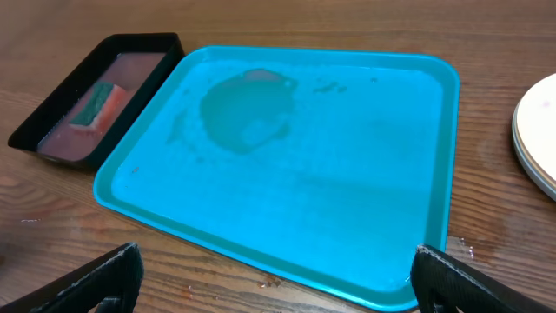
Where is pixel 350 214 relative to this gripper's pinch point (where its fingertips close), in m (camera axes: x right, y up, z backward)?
(0.074, -0.023, -0.182)

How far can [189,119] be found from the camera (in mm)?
411

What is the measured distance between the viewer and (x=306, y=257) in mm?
265

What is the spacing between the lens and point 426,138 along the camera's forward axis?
30.2 cm

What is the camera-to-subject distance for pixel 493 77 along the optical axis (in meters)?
0.328

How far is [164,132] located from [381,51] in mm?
333

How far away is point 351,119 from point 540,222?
196mm

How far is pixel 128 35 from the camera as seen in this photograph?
1.730ft

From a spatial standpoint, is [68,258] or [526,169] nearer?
[526,169]

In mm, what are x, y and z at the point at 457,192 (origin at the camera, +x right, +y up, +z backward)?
(173, -36, -266)

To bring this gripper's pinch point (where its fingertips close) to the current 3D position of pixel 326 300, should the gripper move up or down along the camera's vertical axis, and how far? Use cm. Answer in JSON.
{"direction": "down", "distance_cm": 9.1}

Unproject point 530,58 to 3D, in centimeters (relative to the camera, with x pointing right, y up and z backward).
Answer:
(30.2, 11.4, -33.1)

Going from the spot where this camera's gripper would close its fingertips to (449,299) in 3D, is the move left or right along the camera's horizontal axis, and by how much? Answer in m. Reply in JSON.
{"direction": "right", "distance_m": 0.048}

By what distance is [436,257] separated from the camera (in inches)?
3.19

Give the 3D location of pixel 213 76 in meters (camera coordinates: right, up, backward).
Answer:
(-0.100, 0.126, -0.454)

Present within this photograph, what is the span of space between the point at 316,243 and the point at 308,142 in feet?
0.396

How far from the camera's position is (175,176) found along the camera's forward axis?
14.14 inches

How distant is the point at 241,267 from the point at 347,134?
7.34 inches

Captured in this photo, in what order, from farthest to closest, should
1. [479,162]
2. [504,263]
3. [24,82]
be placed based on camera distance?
[24,82], [479,162], [504,263]

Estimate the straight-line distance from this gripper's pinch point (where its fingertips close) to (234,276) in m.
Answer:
0.201

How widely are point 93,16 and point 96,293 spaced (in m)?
0.894

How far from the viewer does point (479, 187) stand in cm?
26.3

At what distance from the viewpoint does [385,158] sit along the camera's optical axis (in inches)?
11.84

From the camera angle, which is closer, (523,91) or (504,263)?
(504,263)

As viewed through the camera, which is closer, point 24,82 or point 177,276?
point 177,276

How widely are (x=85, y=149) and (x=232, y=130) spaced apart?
9.42 inches

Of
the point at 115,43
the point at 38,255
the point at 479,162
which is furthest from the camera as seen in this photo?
the point at 115,43
